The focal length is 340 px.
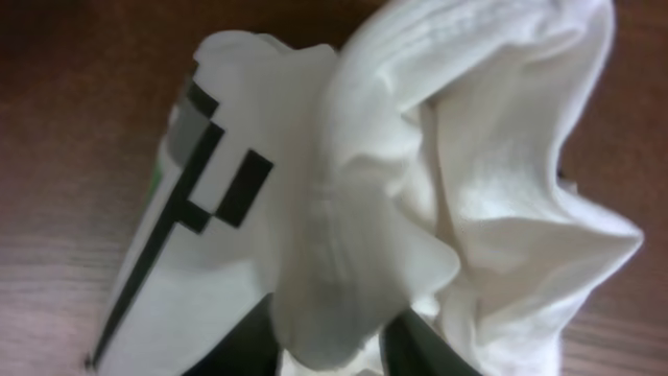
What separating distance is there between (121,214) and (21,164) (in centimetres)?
5.3

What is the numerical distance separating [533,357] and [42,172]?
0.269 m

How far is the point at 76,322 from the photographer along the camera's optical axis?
180mm

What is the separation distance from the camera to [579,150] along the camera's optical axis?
16.7cm

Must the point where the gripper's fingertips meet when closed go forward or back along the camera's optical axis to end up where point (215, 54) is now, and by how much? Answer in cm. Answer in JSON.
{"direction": "forward", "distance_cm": 4.9}

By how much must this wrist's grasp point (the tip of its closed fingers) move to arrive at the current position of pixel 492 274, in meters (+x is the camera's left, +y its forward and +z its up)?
(-0.080, 0.073, -0.009)

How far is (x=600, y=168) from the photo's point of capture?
168mm

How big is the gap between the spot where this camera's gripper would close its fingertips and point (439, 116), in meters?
0.099

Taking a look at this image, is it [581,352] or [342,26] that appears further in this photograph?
[581,352]

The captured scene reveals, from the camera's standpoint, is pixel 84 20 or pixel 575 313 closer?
pixel 84 20

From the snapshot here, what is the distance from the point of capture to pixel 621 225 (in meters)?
0.170

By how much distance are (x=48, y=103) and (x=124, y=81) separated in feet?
0.128

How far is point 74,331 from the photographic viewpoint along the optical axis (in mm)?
181

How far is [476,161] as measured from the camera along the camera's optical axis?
0.496ft

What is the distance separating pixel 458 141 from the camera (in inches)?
5.98

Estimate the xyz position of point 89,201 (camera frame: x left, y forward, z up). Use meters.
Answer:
(0.122, 0.169, -0.007)

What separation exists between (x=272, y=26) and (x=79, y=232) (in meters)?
0.141

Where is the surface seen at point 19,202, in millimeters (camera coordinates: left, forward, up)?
(157, 168, -8)

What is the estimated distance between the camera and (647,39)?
15.8 centimetres

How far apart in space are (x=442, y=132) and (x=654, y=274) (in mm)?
144

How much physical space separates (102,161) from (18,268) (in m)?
0.075

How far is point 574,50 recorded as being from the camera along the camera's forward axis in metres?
0.153

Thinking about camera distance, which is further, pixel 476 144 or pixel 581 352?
pixel 581 352

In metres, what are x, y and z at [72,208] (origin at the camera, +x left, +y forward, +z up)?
(0.131, 0.169, -0.011)

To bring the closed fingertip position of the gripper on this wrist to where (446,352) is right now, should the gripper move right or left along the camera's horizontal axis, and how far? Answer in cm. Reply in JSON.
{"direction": "right", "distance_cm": 2.1}
